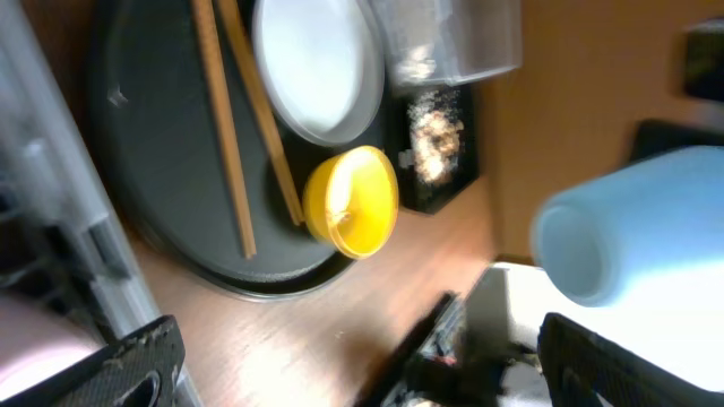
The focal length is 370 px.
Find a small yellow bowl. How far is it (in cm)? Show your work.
Pixel: (351, 191)
Edges: (334, 158), (372, 253)
Size in the image = sqrt((372 - 334)^2 + (253 - 158)^2) = 102 px
True size: about 11.4 cm
Distance = focal length * true size / size in the image = 370 * 11.4 / 102 = 41.4 cm
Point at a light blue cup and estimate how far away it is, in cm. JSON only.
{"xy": [629, 230], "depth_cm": 14.4}
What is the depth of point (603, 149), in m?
0.659
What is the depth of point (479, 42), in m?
0.623
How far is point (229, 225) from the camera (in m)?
0.321
